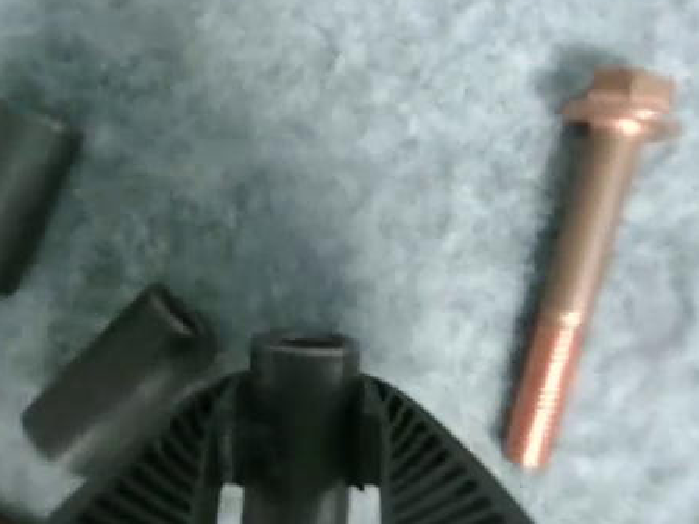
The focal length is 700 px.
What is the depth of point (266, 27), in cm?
13.3
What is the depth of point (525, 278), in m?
0.132
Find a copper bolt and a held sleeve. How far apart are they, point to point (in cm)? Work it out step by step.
Copper bolt: at (593, 265), depth: about 12.5 cm
Held sleeve: at (292, 488), depth: about 11.1 cm
Gap across the image: about 6.3 cm
Depth gap = 12.5 - 11.1 = 1.4 cm
Total distance = sqrt(gap across the image^2 + depth gap^2) = sqrt(6.3^2 + 1.4^2) = 6.5 cm
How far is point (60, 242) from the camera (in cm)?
13.4
